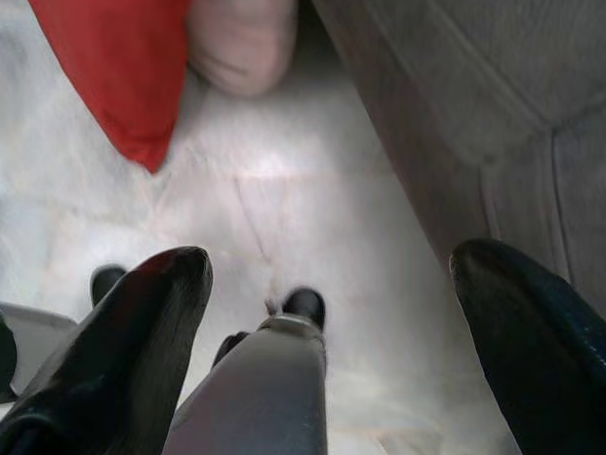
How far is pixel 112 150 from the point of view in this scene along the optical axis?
2.100 feet

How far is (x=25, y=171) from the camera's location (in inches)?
25.73

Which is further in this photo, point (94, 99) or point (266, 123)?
point (266, 123)

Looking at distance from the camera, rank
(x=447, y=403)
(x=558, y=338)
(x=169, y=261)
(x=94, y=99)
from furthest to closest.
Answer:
(x=447, y=403), (x=94, y=99), (x=169, y=261), (x=558, y=338)

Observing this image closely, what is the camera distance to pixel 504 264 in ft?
0.265

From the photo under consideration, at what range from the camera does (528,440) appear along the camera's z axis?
0.074 m

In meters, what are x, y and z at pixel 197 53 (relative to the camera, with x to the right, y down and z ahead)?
(-0.131, -0.215, 0.480)

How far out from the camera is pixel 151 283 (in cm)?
7.5

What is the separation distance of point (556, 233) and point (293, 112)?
47.4 cm

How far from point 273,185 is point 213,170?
101mm

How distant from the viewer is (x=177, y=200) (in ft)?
2.083

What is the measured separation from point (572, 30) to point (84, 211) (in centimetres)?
67.3

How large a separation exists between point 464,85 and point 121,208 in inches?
22.44

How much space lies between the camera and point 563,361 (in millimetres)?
64

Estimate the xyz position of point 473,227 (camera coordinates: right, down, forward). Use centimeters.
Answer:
(11.1, 0.0, 25.6)

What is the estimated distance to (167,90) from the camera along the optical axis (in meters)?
0.494

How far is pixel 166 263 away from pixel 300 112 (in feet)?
1.884

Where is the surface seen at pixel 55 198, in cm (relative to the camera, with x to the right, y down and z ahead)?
(-41.4, -4.8, 64.9)

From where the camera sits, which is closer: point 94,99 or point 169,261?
point 169,261

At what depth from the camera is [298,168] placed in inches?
24.63

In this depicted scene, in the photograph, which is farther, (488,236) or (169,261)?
(488,236)

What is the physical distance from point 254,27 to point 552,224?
344 millimetres

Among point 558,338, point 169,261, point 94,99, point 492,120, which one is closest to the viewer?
point 558,338
